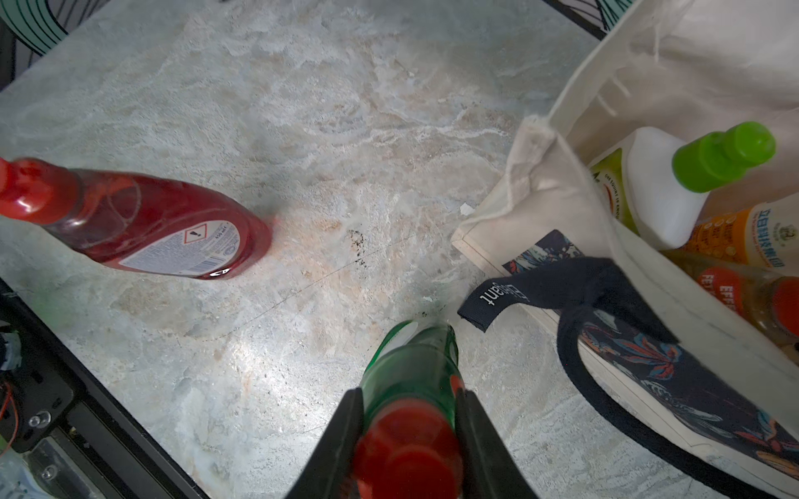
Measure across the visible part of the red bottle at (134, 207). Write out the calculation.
Real span ≈ 6.7 cm
Opposite edges: (125, 270), (139, 173)
Apparent span = √((139 - 125)² + (270 - 173)²) = 98 px
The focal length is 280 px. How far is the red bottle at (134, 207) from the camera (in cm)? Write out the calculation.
Distance = focal length · real span / apparent span = 280 · 6.7 / 98 = 19.1 cm
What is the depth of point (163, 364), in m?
0.31
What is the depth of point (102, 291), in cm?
32.1
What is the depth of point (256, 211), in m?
0.34
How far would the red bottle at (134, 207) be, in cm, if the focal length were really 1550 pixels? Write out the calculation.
Distance = focal length · real span / apparent span = 1550 · 6.7 / 98 = 106.0 cm
